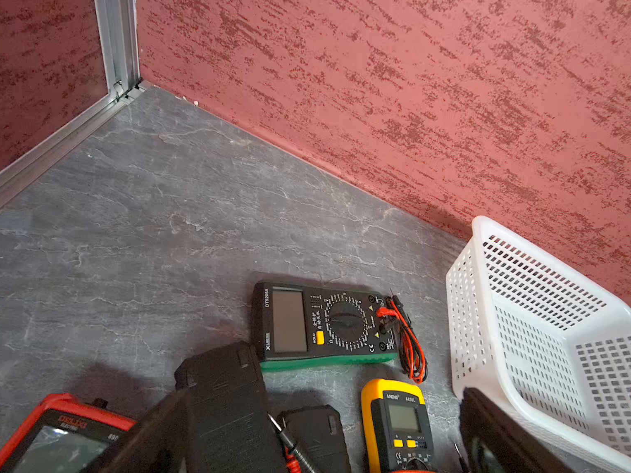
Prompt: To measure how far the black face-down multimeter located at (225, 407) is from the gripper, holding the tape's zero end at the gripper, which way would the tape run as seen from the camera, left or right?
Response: Left.

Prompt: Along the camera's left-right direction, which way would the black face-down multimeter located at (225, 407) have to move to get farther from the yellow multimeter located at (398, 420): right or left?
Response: Left.

